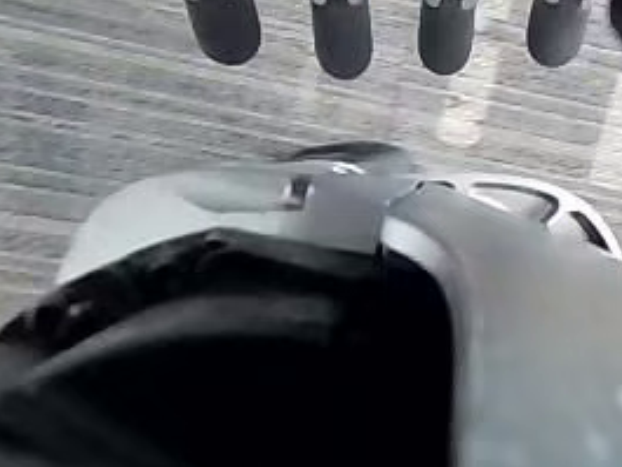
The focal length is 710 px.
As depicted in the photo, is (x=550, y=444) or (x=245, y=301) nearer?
(x=550, y=444)

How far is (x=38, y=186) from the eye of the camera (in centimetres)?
68.1

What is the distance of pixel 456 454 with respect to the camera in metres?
0.065

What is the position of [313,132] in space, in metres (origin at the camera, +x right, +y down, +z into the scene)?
(0.003, -0.091, 0.656)

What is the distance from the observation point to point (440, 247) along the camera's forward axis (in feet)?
0.302

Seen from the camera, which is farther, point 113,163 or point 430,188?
point 113,163

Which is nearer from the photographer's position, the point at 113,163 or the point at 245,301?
the point at 245,301

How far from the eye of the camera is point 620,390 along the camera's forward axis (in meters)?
0.068

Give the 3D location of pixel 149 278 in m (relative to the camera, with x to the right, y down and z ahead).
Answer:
(-0.024, 0.006, 0.125)

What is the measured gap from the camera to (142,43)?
642 millimetres

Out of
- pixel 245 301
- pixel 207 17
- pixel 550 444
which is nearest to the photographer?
pixel 550 444

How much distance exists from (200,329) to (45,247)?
2.071ft

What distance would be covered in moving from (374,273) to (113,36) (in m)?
0.587

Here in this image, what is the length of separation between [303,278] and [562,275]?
40 millimetres

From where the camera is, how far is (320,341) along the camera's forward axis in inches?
3.64

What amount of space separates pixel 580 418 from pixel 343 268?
0.050 m

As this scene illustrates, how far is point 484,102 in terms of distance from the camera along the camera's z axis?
0.639 metres

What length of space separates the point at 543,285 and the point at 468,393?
0.018 metres

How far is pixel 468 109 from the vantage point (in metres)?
0.642

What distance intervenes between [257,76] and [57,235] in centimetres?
21.5

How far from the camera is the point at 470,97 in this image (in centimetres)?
63.9

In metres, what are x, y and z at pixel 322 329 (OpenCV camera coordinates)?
(0.002, 0.012, 0.095)

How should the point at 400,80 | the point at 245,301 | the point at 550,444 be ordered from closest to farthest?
the point at 550,444 < the point at 245,301 < the point at 400,80
